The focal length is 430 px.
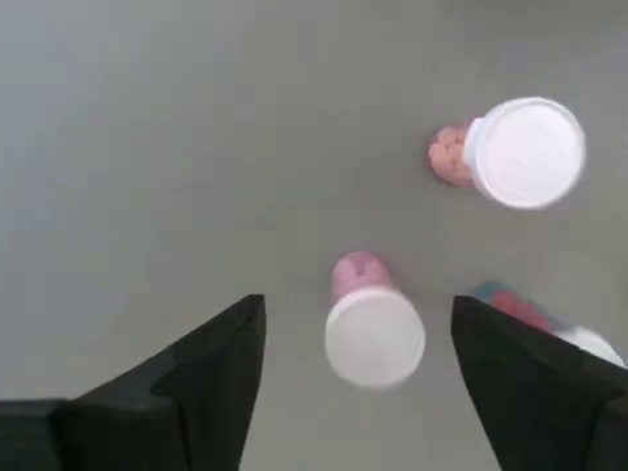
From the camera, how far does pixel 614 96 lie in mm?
162

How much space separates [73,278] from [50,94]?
0.243 feet

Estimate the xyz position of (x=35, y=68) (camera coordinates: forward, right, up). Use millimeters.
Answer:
(165, -108, 65)

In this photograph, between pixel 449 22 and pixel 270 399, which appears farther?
pixel 270 399

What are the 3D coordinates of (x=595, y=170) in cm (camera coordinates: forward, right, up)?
(16.7, 11.4, 2.6)

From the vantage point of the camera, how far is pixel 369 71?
0.532ft

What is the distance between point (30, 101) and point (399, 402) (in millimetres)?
196

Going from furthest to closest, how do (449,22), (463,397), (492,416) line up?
(463,397) > (449,22) > (492,416)

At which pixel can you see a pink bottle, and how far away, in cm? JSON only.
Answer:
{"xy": [372, 326], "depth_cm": 11.2}

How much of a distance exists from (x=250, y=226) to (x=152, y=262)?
44 mm

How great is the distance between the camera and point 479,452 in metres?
0.189

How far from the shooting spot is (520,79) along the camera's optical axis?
0.531ft

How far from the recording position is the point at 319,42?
16.1 centimetres

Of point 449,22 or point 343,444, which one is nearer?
point 449,22

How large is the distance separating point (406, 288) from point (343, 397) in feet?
0.185

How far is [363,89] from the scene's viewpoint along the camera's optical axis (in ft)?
0.536

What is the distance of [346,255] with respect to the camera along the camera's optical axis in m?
0.174

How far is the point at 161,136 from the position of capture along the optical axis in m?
0.168
